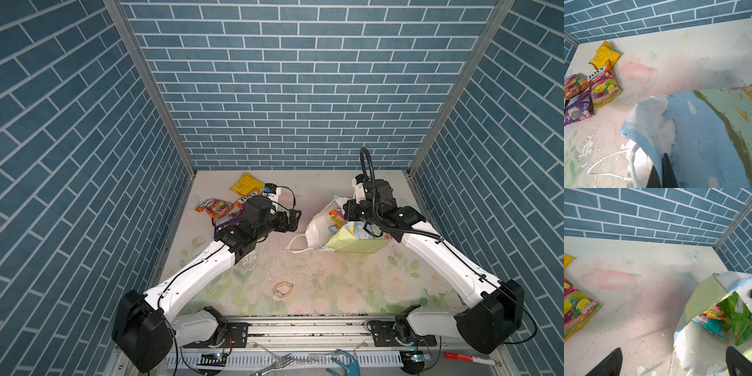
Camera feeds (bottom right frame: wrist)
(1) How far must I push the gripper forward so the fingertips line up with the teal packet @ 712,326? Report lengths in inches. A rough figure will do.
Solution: 8 in from the fingertips.
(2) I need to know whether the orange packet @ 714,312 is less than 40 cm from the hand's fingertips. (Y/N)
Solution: Y
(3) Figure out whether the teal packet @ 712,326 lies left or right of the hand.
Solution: Right!
